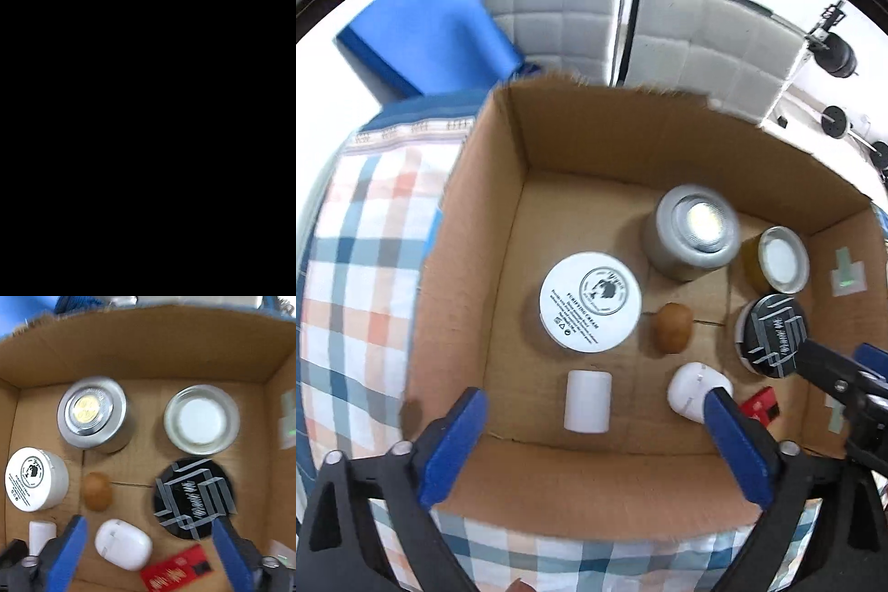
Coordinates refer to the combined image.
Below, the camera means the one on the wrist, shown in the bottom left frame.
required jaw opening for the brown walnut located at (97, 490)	3.3 centimetres
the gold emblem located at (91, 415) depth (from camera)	16.9 centimetres
